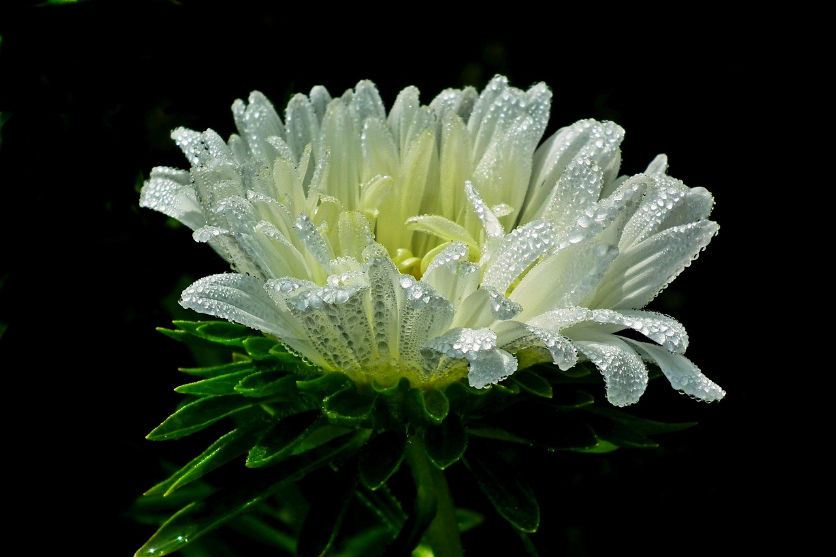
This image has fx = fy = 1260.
10 centimetres — is the spot at pixel x=339, y=183 closer than that to the camera? (yes/no)
No
I'd like the distance from the camera to the curled petal at x=680, y=372. Report lengths in centimetres. Roughly is fine. Don't use digits.
Fifteen centimetres
How far does the camera sit from the dew-covered petal at x=651, y=266 in centimetres? Roughly is fine. Don't use digits.
Sixteen centimetres
Camera distance of the green leaf at x=241, y=497 in centimetres? Roughly is fine. Don't use digits.
Sixteen centimetres
The narrow green leaf at x=209, y=459 is how far from the camera in centimetres? Roughly is fine. Don't use digits.
Sixteen centimetres
